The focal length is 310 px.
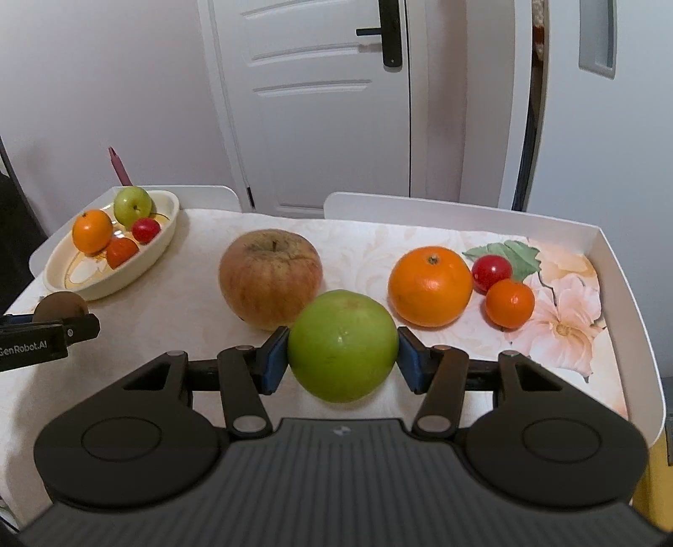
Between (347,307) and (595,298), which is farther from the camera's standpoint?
(595,298)

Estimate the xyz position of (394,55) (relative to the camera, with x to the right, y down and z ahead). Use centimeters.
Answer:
(18.3, -68.5, 89.2)

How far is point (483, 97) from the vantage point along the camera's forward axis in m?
0.465

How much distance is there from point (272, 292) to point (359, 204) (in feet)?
0.482

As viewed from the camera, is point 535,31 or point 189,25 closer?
point 535,31

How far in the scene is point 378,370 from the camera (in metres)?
0.116

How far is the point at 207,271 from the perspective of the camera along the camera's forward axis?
28.2 cm

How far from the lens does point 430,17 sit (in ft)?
2.540

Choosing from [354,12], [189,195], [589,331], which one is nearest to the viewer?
[589,331]

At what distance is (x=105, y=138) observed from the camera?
74.6 cm

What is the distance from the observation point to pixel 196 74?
1.047 metres

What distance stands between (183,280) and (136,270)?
0.175ft

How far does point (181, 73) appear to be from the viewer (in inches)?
38.21

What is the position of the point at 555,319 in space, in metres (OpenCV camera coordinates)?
(0.167, 0.048, 0.200)

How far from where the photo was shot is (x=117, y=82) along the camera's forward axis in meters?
0.715

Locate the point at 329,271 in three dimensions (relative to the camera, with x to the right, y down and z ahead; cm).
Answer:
(-0.9, 1.1, 27.0)

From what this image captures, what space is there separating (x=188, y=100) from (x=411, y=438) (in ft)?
4.456

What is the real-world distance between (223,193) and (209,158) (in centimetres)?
107.7

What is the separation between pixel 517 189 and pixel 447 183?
0.895 m

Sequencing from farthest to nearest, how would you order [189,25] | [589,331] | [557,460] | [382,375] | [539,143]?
[189,25]
[539,143]
[589,331]
[382,375]
[557,460]

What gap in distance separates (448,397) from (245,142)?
1.440 metres

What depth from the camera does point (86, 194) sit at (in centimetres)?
72.2

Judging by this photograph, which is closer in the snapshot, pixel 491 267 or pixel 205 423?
pixel 205 423
